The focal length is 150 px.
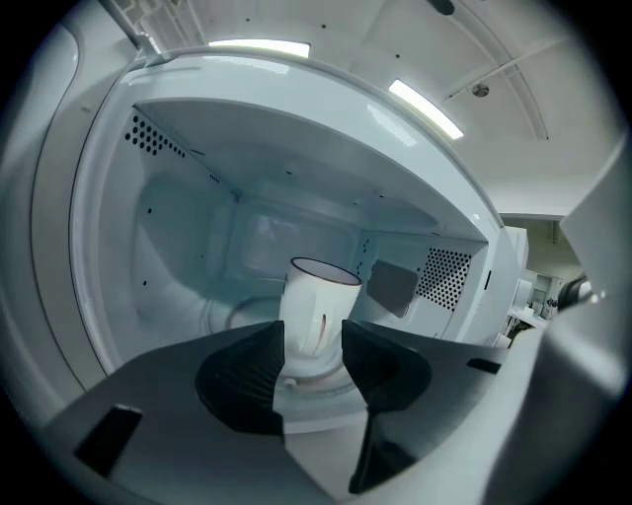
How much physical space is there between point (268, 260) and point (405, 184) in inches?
11.32

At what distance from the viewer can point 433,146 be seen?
0.061m

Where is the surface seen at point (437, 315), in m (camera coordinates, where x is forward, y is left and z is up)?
(0.137, -0.144, -0.076)

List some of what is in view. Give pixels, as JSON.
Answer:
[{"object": "white cup", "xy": [318, 297]}]

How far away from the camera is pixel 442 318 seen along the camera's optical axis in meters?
0.130

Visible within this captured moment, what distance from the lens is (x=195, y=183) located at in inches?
4.75

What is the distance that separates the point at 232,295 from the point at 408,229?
11.55 inches

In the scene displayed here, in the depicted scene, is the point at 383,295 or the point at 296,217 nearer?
the point at 383,295

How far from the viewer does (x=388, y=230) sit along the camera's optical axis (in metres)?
0.253

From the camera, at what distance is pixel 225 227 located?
0.250 m

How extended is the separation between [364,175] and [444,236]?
0.148m

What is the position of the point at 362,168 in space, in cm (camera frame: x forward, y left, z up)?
(7.4, -2.6, 4.5)

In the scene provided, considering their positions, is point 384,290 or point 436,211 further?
point 384,290

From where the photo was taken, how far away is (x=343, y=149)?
61 mm

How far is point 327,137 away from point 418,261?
0.662 ft

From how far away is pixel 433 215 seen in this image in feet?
0.348

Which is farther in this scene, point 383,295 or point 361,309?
point 361,309

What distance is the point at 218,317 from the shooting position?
0.160m
